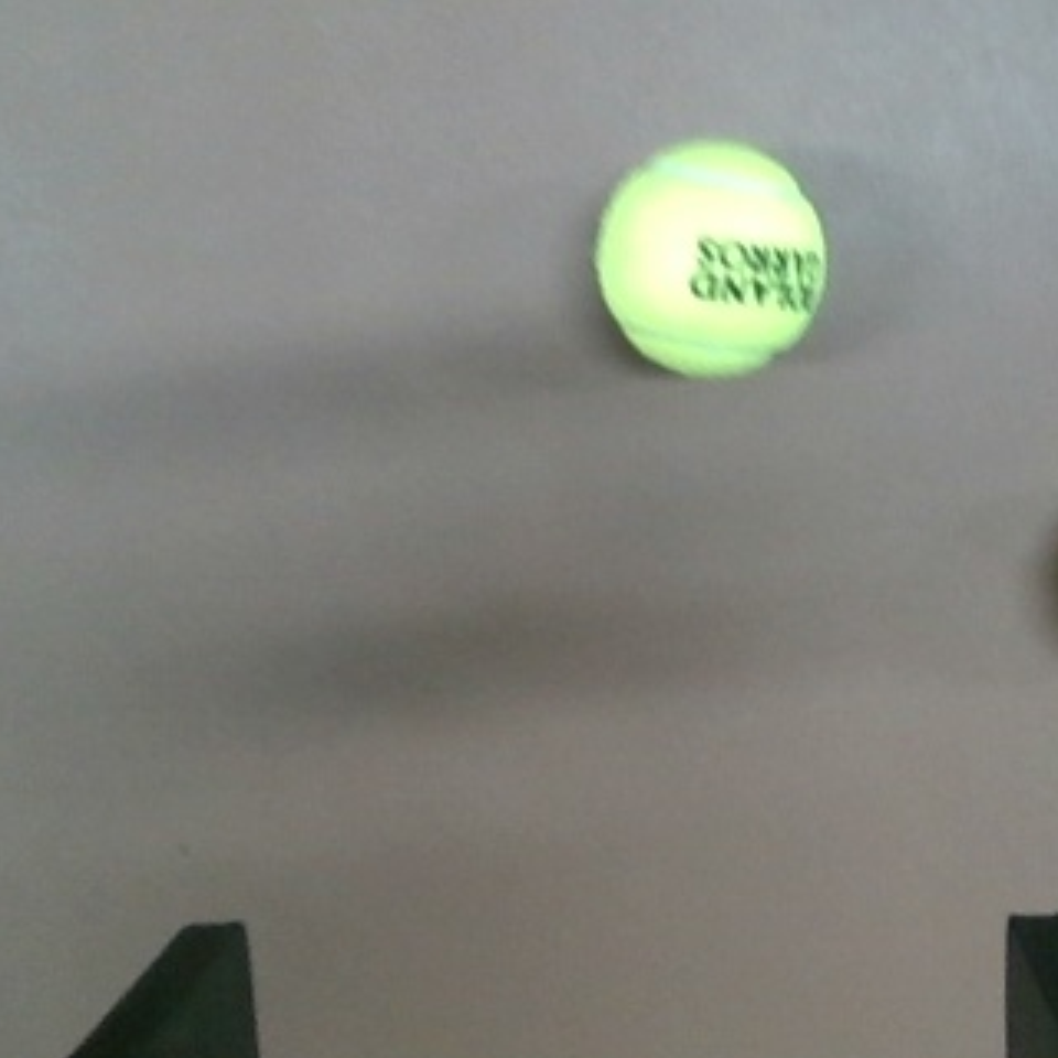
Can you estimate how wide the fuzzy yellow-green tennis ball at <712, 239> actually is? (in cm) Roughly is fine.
7
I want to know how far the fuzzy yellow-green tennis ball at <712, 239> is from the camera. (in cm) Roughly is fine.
35
